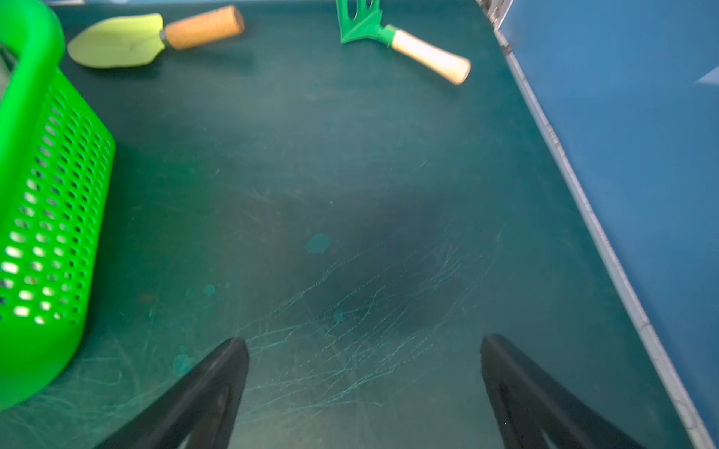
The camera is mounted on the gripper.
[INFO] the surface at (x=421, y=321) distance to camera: 19.6 cm
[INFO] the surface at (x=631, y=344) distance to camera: 19.9 cm
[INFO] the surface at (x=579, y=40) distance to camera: 26.5 cm
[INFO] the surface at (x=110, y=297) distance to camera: 18.7 cm
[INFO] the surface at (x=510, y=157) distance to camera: 26.3 cm
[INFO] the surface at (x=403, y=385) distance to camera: 17.9 cm
